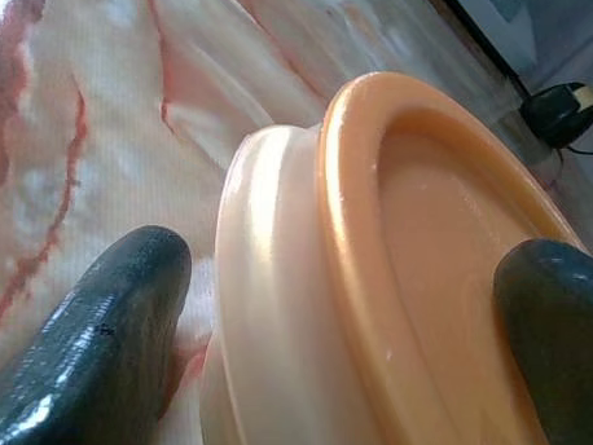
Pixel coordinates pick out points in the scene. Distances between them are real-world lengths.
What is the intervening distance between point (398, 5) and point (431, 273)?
1.223ft

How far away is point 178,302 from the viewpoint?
0.097 meters

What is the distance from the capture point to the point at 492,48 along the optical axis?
0.601m

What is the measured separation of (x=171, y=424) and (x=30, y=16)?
4.33 inches

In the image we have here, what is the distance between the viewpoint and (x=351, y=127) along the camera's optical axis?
0.306ft

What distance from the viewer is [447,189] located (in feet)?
0.420

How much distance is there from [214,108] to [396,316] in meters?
0.122

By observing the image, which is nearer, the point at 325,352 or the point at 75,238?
the point at 325,352

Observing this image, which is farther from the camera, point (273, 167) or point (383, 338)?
point (273, 167)

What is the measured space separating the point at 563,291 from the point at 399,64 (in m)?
0.284

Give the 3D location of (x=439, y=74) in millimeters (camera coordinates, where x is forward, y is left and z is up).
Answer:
(405, -109, 114)

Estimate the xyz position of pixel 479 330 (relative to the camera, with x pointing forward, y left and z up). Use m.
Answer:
(0.099, -0.035, -0.021)

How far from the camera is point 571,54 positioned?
2.488ft

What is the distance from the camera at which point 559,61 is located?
30.17 inches

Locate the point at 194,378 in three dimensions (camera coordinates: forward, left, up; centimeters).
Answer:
(10.9, 2.1, -3.3)

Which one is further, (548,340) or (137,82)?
(137,82)

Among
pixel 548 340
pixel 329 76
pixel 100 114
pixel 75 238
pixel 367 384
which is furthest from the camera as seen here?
pixel 329 76

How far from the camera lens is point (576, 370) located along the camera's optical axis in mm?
78

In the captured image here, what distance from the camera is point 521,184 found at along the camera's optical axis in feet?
0.492

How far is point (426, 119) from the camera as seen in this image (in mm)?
126

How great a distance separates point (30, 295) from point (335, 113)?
6.6 centimetres

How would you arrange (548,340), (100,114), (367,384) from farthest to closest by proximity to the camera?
(100,114), (548,340), (367,384)

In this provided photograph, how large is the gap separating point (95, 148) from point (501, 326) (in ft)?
0.333
